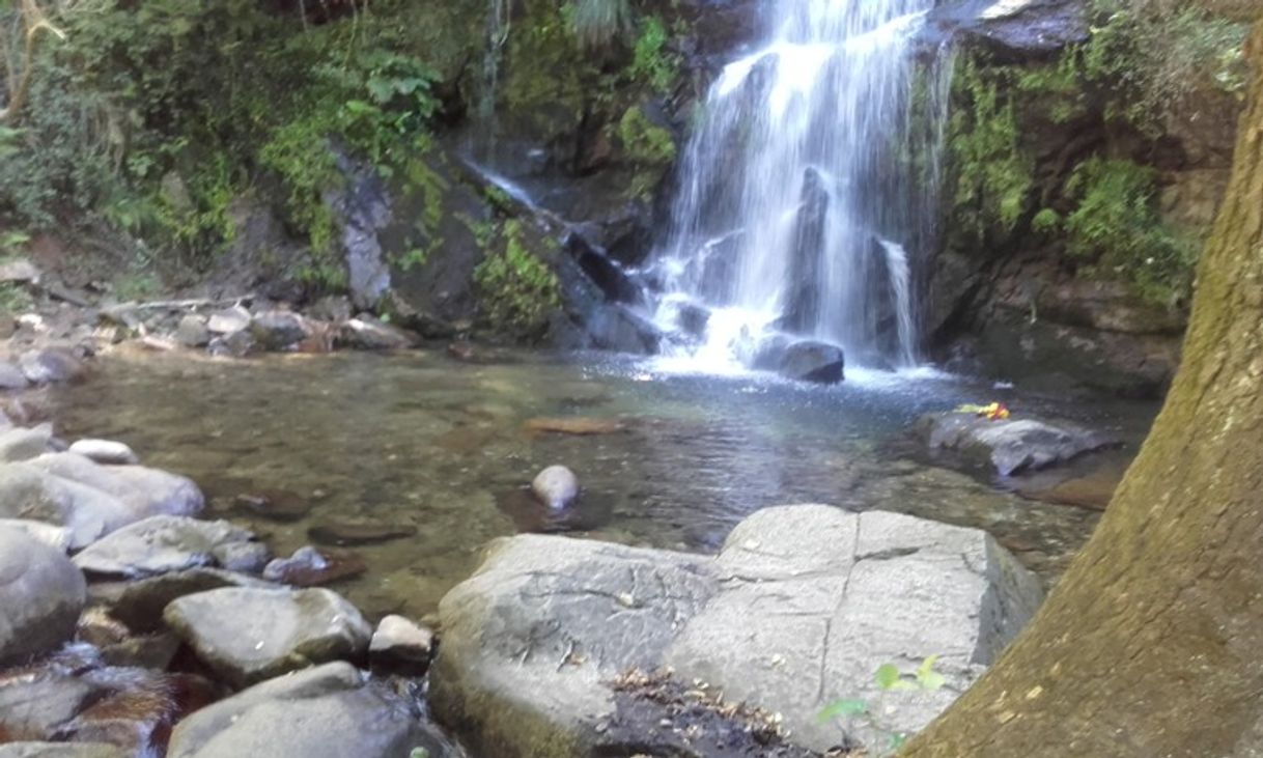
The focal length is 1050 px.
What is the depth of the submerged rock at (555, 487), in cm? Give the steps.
Opposite edges: (541, 470), (572, 502)
True size ≈ 27.6 cm
Apparent size = √((572 − 541)² + (502 − 470)²) = 45 px
Distance from the camera = focal length × true size ÷ apparent size = 1050 × 27.6 ÷ 45 = 644.0 cm
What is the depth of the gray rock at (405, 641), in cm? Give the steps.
Opposite edges: (369, 644), (434, 644)
True size ≈ 25.9 cm
Apparent size = 434 − 369 = 65 px
Distance from the camera = focal length × true size ÷ apparent size = 1050 × 25.9 ÷ 65 = 418.4 cm
